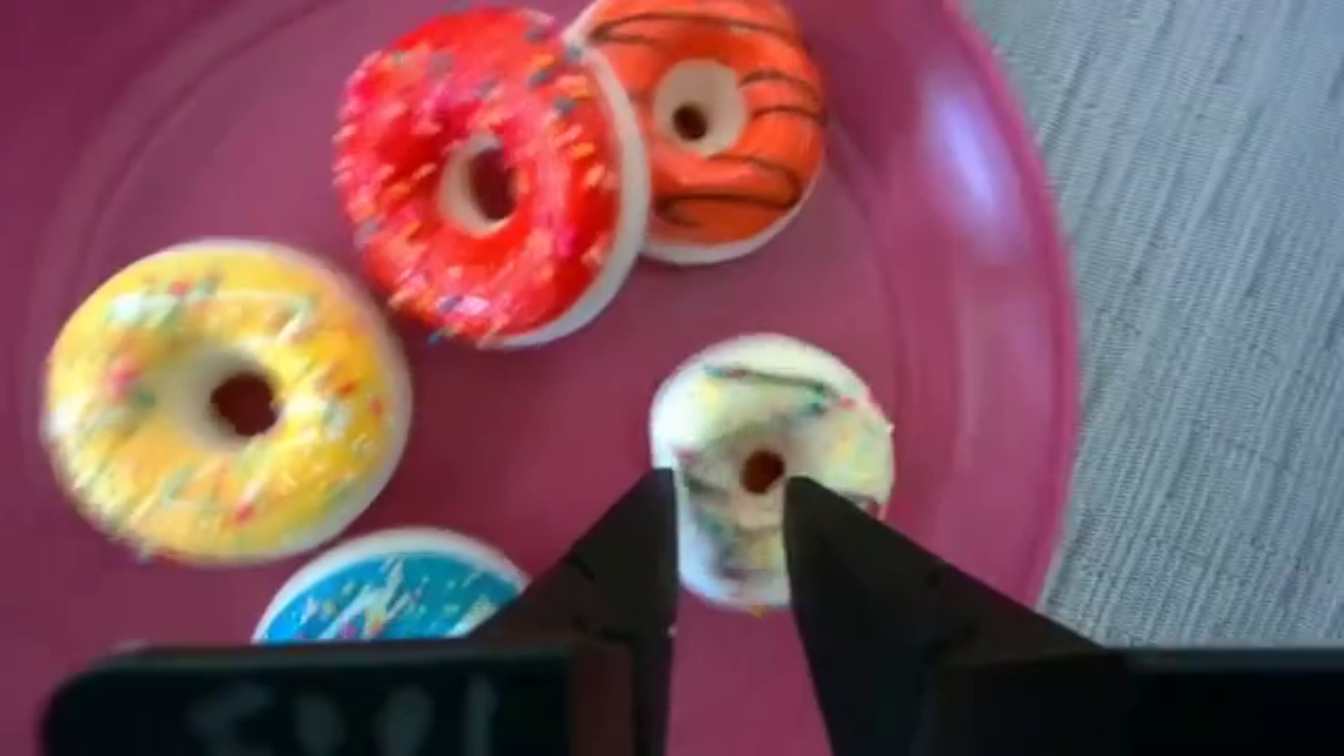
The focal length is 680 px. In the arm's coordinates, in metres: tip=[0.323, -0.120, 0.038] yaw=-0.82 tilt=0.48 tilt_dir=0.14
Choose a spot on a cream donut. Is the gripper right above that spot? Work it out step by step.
Cream donut: at (767, 456)
Going straight down, the gripper lands at: (721, 495)
Error right in the picture ≈ 0.008 m
Error up in the picture ≈ 0.006 m
Picture right, in the arm's axes = (cos(yaw), sin(yaw)) = (cos(-0.82), sin(-0.82)) = (0.682, -0.731)
Picture up, in the arm's axes = (-sin(yaw), cos(yaw)) = (0.731, 0.682)
Move = error right × picture right + error up × picture up = 0.008 × (0.682, -0.731) + 0.006 × (0.731, 0.682) = (0.010, -0.002) m
New position = tip + move = (0.323, -0.120) + (0.010, -0.002) = (0.333, -0.122) m
Distance to move = √(0.010² + (-0.002)²) = 0.010 m
Lined up (within 0.02 m)? 0.010 < 0.02, so yes
